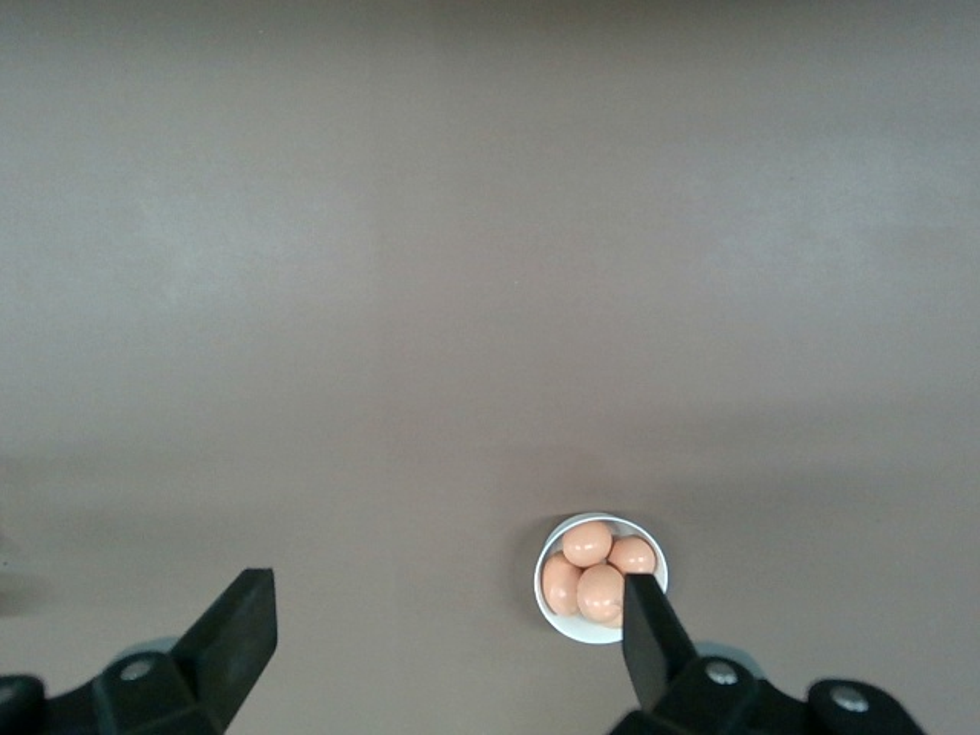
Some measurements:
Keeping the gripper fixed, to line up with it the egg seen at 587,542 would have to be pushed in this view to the left.
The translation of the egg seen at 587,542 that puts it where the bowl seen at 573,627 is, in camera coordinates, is 1.0 cm to the left, 7.9 cm down and 1.1 cm forward.
